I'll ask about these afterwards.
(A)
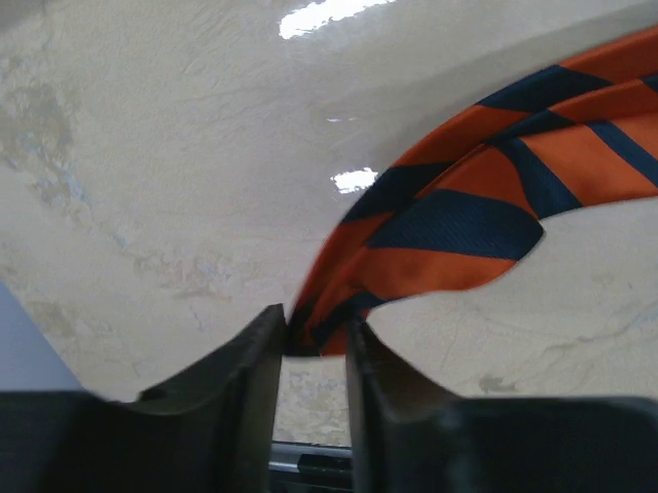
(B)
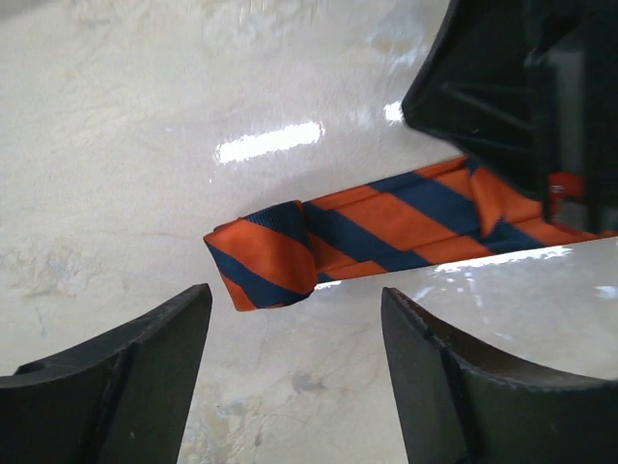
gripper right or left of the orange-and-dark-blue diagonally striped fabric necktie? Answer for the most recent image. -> left
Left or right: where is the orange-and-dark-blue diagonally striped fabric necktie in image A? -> right
